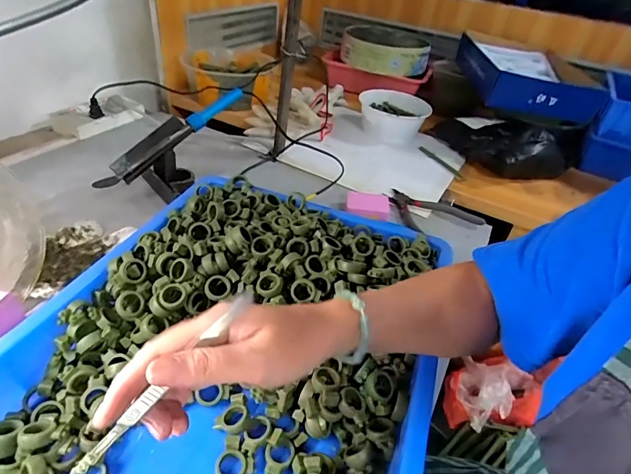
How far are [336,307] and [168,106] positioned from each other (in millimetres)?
954

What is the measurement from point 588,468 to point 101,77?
1.164 meters

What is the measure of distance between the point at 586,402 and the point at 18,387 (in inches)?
17.86

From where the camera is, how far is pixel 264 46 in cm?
134.9

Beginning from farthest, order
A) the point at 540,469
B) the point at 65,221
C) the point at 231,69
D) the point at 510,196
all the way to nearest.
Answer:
the point at 231,69, the point at 510,196, the point at 65,221, the point at 540,469

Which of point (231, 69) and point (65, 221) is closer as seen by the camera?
point (65, 221)

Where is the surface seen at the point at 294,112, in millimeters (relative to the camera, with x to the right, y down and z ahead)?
(-51, -306, 964)

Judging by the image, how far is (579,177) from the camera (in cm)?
86.7

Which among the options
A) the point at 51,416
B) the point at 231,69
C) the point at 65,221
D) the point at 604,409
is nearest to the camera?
the point at 604,409

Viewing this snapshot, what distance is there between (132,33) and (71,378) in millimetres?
894

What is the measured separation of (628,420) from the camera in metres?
0.206

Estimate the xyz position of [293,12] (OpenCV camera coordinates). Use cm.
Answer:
(-4.1, -41.3, 72.2)

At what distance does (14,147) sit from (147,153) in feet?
1.372

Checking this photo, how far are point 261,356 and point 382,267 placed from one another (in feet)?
0.817

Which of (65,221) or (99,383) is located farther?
(65,221)

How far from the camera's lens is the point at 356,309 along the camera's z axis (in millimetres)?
298

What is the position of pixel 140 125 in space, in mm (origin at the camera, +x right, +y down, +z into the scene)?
(-393, -252, 883)

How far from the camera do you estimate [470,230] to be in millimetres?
698

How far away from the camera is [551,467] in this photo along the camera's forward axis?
24.8cm

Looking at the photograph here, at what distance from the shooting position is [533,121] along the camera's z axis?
0.886 m

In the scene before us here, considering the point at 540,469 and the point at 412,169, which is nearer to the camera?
the point at 540,469

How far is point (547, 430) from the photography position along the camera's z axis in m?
0.258

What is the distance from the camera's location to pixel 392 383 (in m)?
0.370
